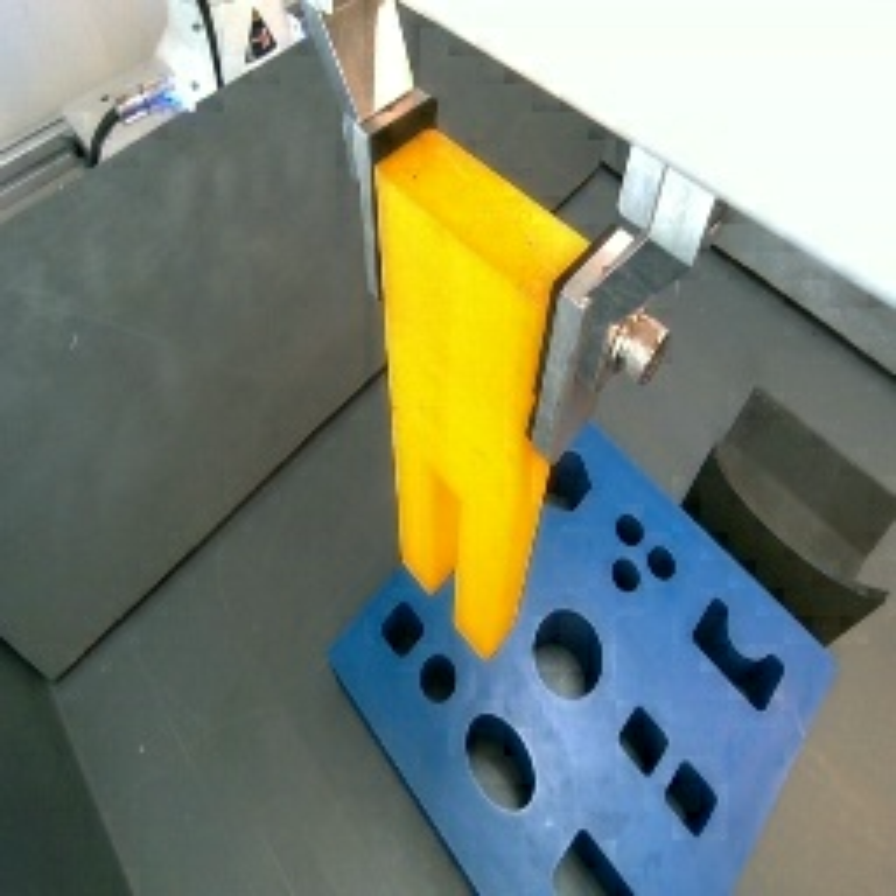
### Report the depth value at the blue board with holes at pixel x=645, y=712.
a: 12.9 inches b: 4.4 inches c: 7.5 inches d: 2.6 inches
a: 12.9 inches

